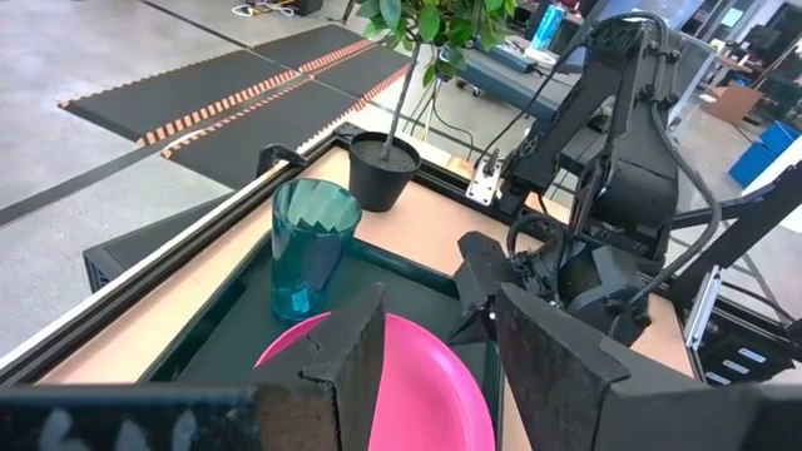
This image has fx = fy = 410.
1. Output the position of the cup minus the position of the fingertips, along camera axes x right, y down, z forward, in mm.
-115, -45, 374
